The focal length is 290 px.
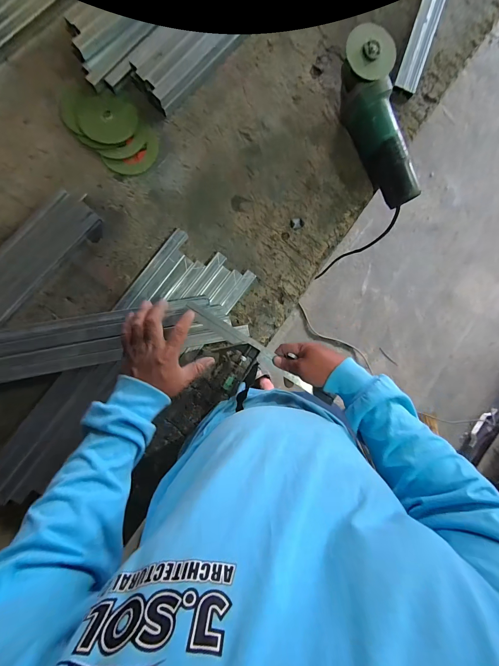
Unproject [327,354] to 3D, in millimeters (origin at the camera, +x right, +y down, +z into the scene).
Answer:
(118, 33, 437)

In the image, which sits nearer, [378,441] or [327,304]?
[378,441]

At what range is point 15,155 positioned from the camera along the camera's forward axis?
507mm

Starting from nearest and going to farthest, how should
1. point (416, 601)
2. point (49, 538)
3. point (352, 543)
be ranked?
point (416, 601), point (352, 543), point (49, 538)

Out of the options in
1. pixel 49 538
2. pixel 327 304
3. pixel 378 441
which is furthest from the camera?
pixel 327 304

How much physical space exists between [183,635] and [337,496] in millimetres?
152

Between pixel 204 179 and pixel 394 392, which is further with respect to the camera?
pixel 204 179

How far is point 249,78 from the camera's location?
538mm

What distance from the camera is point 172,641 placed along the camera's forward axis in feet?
0.513

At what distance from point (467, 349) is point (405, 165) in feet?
3.823

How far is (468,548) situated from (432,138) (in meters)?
1.647

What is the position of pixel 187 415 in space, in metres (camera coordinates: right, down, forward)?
(-0.114, 0.150, 0.531)

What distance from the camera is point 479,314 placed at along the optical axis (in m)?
1.337

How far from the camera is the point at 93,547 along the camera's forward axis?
30.5cm

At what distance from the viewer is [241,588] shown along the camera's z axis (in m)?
0.179

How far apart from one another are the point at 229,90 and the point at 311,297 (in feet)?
2.818

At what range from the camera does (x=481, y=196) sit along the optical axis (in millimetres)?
1334

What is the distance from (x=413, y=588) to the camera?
0.178 meters

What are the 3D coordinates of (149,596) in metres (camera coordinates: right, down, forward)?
(-0.062, 0.163, 0.179)

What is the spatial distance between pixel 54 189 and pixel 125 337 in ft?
1.005

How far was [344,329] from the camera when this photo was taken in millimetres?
1284

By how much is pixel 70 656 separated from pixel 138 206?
1.813 feet

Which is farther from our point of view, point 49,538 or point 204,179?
point 204,179
